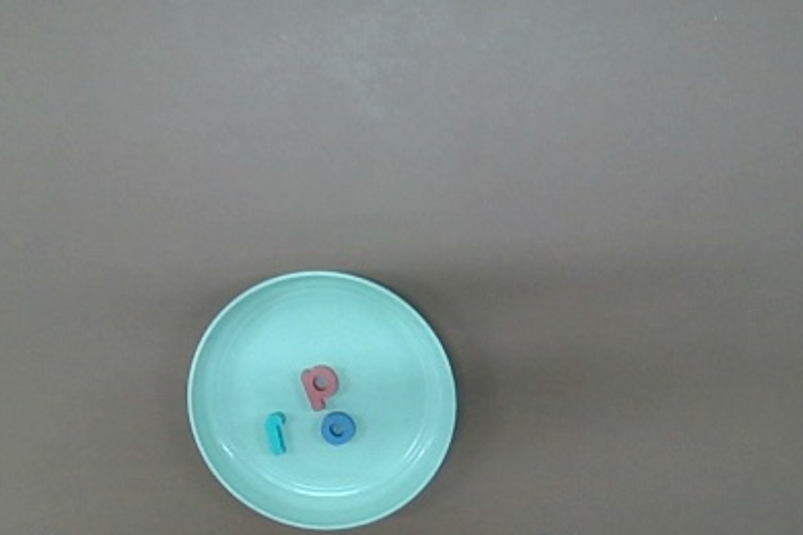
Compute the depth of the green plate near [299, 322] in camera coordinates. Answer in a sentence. The distance from the camera to the green plate near [299, 322] is 23.5 in.
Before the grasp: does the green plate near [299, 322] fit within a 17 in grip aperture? Yes.
